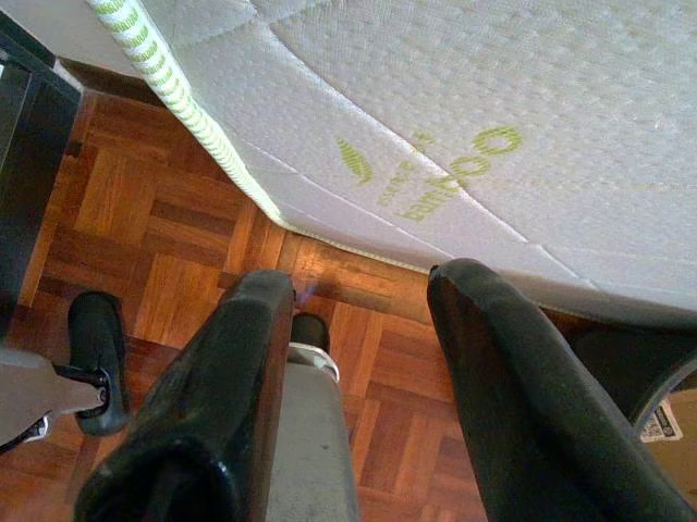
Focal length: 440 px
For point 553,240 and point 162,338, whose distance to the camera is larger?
point 162,338
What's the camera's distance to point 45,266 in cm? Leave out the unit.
65.5
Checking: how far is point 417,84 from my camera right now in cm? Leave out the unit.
15.1
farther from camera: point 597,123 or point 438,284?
point 597,123
